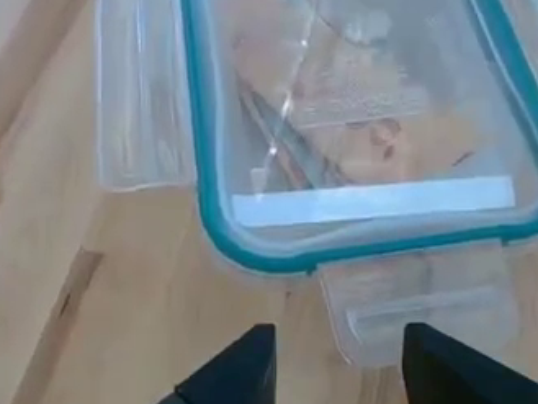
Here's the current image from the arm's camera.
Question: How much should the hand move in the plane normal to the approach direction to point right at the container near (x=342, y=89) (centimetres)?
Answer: 1.2 cm to the right and 4.5 cm up

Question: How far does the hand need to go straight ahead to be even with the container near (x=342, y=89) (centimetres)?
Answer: 18.8 cm

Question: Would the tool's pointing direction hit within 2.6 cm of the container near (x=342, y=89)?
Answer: no

